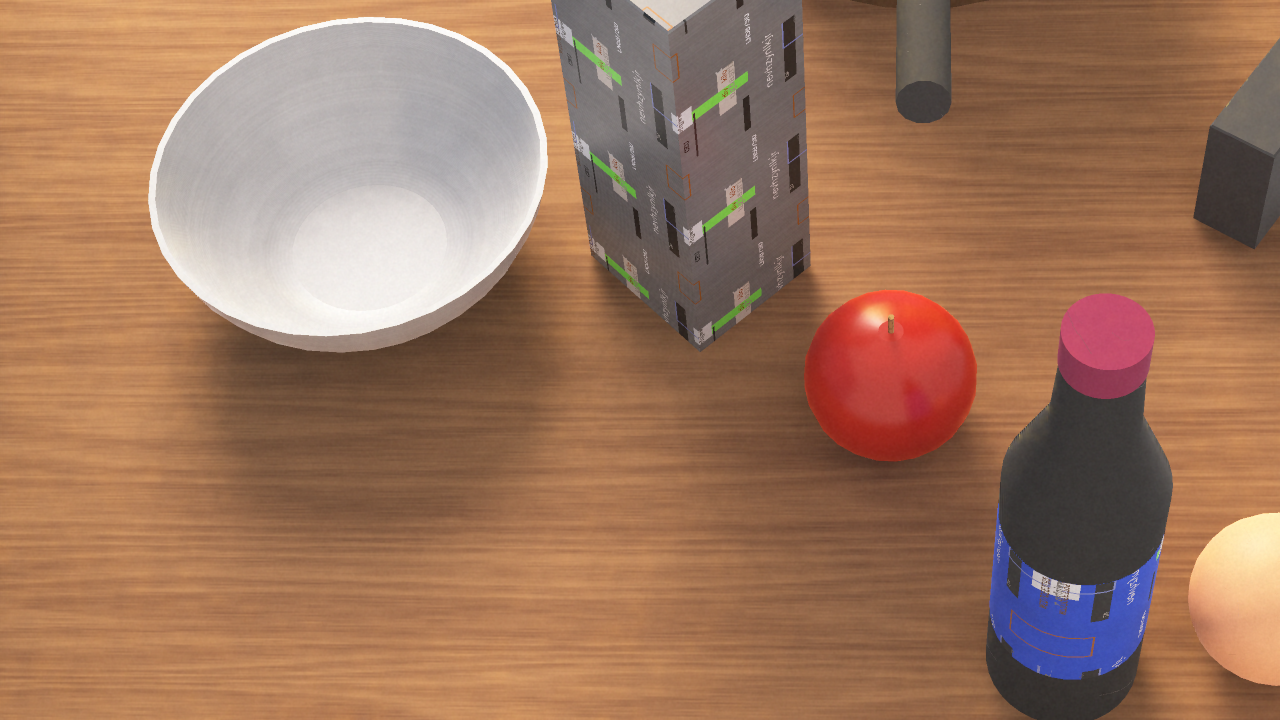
[request] How much is the width of the bowl near [349, 183], in cm? Answer in JSON.
[reply] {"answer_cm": 17.2}
[request] Please compare the bowl near [349, 183] and the bottle near [1080, 524] and say which is nearer to the camera. Answer in JSON.
[reply] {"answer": "bottle"}
